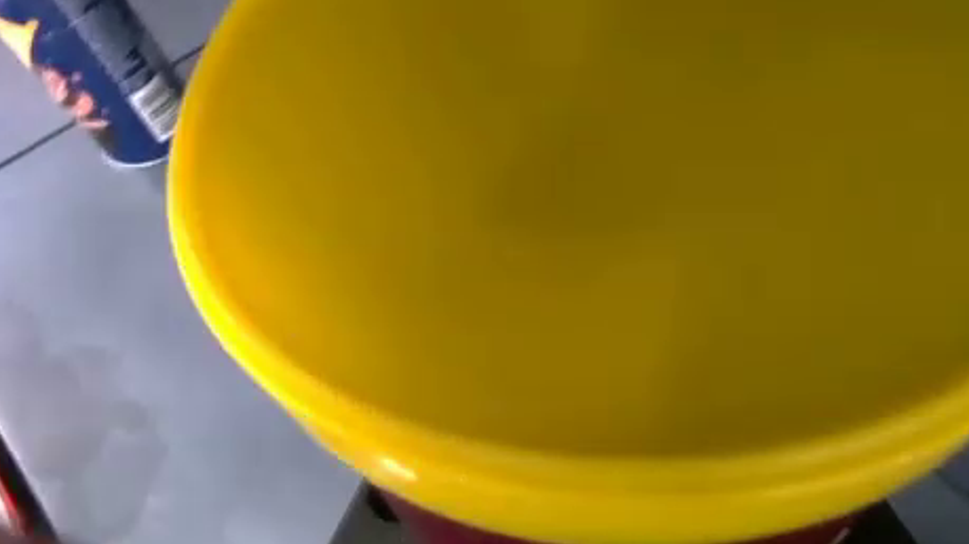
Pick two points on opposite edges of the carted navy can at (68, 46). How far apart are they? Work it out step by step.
True size ~ 5.8 cm
Edge pixels: (39, 72), (124, 0)
Apparent size = sqrt((124 - 39)**2 + (72 - 0)**2) = 111 px
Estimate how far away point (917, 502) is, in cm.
27.0
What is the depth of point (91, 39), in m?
0.345
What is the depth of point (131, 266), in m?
0.380
